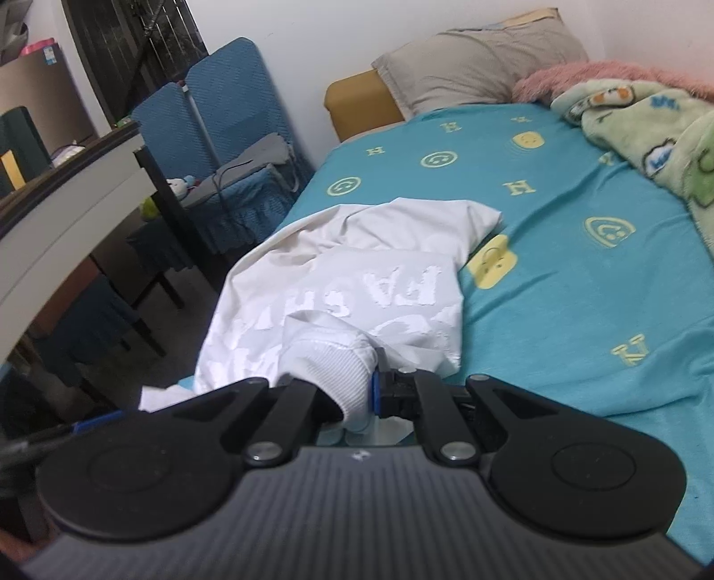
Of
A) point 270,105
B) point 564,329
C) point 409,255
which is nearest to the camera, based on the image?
point 564,329

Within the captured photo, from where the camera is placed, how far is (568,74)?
579 millimetres

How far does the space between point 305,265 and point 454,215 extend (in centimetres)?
18.1

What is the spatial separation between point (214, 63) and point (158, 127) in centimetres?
41.9

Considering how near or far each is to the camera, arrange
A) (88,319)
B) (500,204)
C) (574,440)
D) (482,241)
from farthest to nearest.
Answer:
(88,319)
(500,204)
(482,241)
(574,440)

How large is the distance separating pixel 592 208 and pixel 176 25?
68.12 inches

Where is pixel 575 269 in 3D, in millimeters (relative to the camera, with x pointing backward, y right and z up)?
(-308, 231, 8)

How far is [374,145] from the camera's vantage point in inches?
32.55

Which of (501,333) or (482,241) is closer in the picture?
(501,333)

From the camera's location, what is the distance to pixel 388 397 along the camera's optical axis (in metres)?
0.096

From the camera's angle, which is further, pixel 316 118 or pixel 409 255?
pixel 316 118

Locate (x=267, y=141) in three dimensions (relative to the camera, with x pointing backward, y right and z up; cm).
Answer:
(-118.9, -37.6, 53.0)

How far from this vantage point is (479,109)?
774mm

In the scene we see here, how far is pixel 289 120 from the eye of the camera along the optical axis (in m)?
1.234

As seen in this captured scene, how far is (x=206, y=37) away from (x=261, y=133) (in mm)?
534

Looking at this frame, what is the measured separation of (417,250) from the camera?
1.184 ft

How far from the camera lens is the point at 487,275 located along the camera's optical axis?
0.330m

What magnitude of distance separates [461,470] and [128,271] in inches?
71.10

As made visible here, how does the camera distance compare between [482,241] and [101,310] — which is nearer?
[482,241]

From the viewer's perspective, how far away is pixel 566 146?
1.712 feet

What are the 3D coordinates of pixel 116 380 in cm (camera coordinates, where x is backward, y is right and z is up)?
(-111.3, -108.6, -45.7)

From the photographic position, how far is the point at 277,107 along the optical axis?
1.164 metres

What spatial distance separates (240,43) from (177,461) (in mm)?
1426
